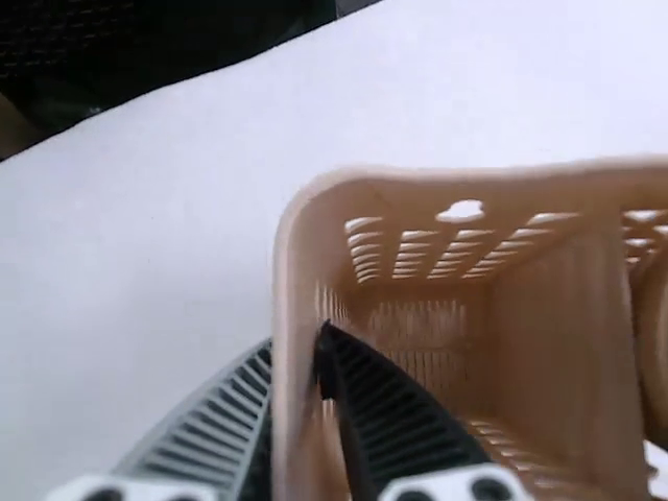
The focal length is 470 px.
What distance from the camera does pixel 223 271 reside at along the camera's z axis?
26.6cm

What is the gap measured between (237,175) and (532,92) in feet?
0.576

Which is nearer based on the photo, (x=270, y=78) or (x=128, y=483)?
(x=128, y=483)

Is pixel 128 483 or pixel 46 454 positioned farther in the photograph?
pixel 46 454

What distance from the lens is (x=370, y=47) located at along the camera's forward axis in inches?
11.40

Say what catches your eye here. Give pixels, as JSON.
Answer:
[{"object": "basket wall", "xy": [418, 240]}]

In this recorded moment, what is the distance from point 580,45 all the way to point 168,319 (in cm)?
28.1

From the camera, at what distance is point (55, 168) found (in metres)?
0.301

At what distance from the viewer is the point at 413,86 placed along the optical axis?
0.279 metres

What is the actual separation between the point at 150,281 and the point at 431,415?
0.218m

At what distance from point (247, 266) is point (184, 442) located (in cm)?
18.1

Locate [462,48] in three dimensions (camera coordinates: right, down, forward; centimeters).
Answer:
(7.6, -12.1, 28.0)

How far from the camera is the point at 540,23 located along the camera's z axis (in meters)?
0.277

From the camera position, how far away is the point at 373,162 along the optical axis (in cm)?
27.1

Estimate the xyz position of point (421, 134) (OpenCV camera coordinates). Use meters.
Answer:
(0.050, -0.068, 0.270)

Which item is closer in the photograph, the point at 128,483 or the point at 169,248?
the point at 128,483

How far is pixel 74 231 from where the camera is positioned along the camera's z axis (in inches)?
11.32

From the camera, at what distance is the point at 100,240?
0.928ft
